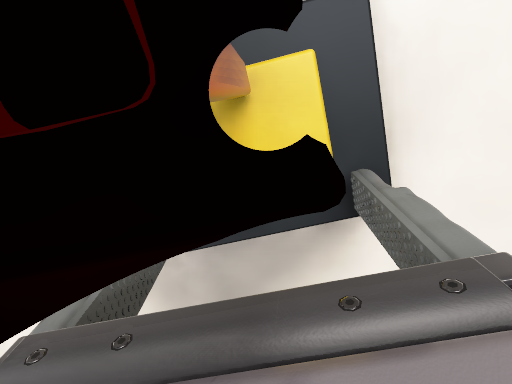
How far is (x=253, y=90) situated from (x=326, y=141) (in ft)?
0.13

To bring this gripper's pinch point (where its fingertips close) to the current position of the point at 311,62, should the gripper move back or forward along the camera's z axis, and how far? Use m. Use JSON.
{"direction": "back", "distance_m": 0.052}

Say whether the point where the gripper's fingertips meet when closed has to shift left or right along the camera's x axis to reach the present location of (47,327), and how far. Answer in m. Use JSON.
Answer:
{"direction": "left", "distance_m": 0.067}

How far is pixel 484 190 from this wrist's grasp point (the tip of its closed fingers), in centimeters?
14.1

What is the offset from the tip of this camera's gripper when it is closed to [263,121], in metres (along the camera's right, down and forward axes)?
(0.002, -0.042, -0.044)

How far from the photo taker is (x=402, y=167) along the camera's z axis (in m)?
0.19

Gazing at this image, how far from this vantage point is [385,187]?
143 mm

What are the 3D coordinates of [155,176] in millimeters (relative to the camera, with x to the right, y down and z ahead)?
(-7, -1, 21)

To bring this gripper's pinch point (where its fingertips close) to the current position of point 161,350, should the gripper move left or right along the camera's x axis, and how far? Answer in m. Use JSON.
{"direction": "left", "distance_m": 0.021}

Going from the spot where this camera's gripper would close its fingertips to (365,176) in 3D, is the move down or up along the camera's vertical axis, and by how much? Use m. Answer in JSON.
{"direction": "up", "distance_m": 0.019}

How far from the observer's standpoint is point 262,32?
0.517ft

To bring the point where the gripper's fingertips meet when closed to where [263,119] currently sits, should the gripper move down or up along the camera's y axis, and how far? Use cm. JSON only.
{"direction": "up", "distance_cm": 4.3}

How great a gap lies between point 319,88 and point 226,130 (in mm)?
45

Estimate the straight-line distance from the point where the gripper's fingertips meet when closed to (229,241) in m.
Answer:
0.03

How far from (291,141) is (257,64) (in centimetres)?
3.7

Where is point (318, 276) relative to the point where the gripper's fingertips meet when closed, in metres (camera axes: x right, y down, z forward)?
(0.042, 0.048, 0.031)

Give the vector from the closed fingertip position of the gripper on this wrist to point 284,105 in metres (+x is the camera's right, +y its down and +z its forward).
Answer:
(0.011, -0.049, -0.046)

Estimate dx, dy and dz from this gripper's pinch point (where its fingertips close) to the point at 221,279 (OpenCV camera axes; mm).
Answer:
(-26, 51, 34)

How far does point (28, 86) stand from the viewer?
0.02 metres

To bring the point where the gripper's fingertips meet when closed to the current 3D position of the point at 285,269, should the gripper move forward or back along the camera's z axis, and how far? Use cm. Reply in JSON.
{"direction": "forward", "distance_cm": 3.0}
